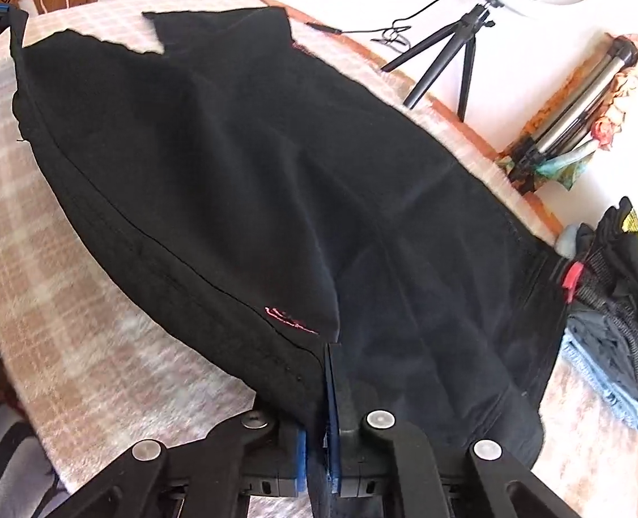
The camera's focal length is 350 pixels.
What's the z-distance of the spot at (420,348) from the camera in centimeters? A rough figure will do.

20 centimetres

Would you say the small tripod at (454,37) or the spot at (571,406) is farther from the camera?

The small tripod at (454,37)

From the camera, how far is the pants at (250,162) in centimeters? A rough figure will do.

23 centimetres

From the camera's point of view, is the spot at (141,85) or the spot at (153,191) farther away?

The spot at (141,85)

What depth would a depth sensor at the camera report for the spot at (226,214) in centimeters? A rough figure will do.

21 centimetres

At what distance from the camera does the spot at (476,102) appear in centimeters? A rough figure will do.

50 centimetres

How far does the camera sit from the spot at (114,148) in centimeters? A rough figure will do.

21 centimetres

